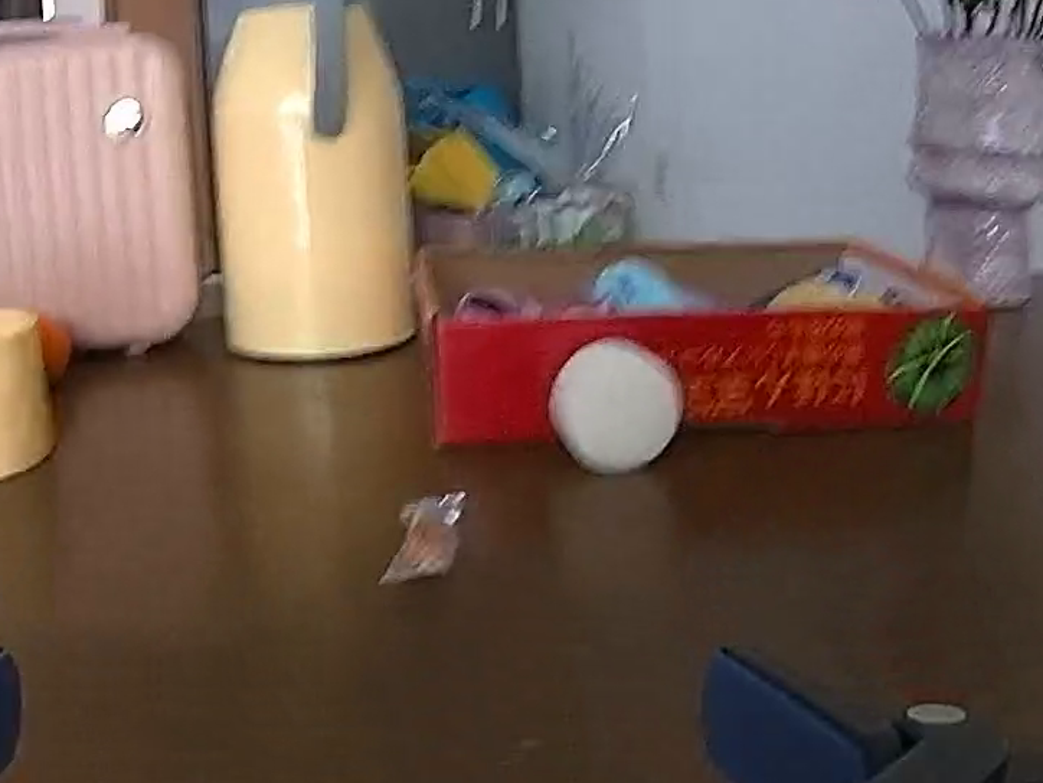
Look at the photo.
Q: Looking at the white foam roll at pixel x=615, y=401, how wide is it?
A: 7 centimeters
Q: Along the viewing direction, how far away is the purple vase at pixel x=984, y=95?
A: 79 centimeters
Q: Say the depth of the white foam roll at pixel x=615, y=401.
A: 52 centimeters
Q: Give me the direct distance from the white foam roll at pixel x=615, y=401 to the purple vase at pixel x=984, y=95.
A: 55 centimeters
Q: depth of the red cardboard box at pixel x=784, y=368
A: 56 centimeters
